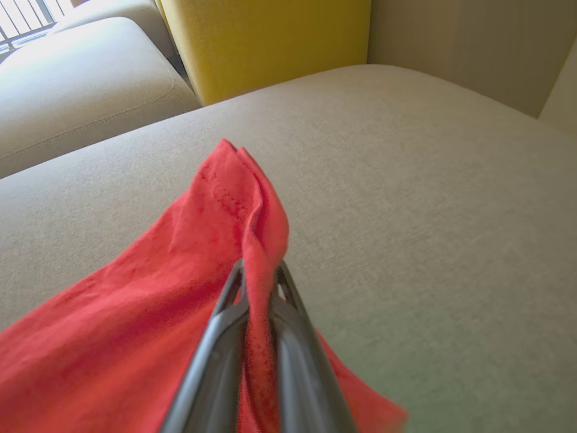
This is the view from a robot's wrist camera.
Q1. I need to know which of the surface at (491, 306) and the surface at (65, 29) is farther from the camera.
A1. the surface at (65, 29)

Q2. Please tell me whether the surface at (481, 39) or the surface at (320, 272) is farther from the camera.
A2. the surface at (481, 39)

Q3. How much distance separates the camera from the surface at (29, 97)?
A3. 56.7 cm

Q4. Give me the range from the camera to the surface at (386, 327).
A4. 14.8 cm

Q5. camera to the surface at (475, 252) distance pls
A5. 17.7 cm

